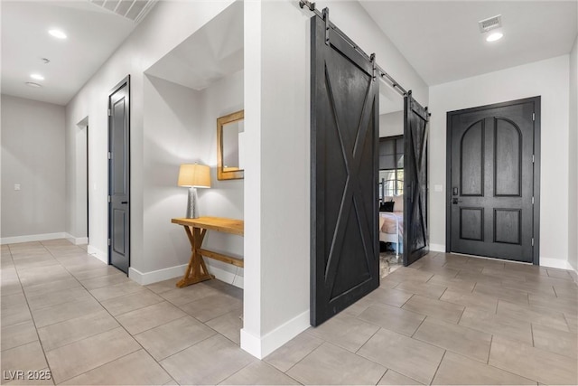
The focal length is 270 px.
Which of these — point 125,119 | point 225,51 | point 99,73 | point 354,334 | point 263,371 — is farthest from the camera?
point 99,73

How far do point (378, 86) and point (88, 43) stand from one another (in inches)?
148

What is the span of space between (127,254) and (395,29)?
4.26m

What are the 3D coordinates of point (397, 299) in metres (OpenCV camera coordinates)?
(1.06, 1.04, 2.65)

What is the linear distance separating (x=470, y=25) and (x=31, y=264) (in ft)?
22.0

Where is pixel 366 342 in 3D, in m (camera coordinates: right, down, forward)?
(0.53, 1.03, 1.88)

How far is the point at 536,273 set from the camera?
3514mm

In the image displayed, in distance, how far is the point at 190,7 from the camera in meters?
2.44

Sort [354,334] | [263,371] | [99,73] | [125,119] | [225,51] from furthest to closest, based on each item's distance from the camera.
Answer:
1. [99,73]
2. [125,119]
3. [225,51]
4. [354,334]
5. [263,371]

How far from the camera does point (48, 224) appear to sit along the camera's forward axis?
20.1 ft

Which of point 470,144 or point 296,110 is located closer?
point 296,110

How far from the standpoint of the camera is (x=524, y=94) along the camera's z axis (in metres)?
4.06

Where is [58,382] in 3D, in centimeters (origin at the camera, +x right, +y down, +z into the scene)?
(-126, 103, 149)

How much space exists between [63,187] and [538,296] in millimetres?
8628

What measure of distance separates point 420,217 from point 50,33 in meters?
5.70

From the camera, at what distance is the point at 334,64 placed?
2312 millimetres

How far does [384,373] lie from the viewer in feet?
5.09

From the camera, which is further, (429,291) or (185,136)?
(185,136)

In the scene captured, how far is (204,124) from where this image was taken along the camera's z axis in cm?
361

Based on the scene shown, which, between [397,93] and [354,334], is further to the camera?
[397,93]

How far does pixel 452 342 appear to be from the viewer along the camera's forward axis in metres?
1.89

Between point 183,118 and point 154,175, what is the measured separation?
0.84 metres

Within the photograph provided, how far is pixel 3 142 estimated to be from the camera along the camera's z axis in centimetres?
560
